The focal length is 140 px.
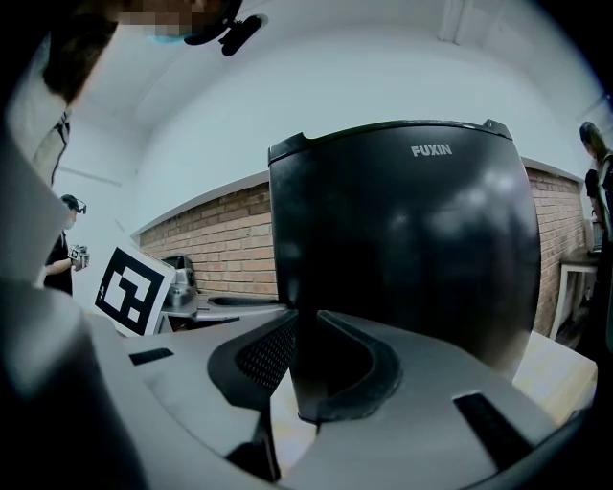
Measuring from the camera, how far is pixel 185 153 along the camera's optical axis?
0.779m

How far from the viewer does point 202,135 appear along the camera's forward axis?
2.413 ft

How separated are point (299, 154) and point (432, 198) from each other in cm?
16.4

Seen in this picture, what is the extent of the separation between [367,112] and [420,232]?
2.185ft

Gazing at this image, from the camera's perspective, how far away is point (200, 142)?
28.93 inches

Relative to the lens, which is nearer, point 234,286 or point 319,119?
point 319,119

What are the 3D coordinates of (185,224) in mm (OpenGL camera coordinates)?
(-947, 128, -920)

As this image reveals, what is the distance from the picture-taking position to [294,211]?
0.174 metres

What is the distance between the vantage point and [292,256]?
16.2 cm

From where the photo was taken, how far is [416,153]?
12.3 cm

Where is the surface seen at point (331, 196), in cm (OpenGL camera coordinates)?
(2.7, 5.0, -15.7)

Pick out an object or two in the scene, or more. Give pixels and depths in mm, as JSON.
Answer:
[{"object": "fridge", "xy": [402, 240], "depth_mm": 133}]

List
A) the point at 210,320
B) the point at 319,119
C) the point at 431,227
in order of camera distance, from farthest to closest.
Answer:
the point at 319,119
the point at 431,227
the point at 210,320

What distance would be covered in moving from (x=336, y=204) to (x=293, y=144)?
0.346 ft

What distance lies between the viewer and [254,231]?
73.9 centimetres

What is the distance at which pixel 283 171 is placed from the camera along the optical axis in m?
0.180

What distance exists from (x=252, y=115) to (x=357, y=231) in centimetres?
92.1

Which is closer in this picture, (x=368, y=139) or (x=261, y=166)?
(x=368, y=139)
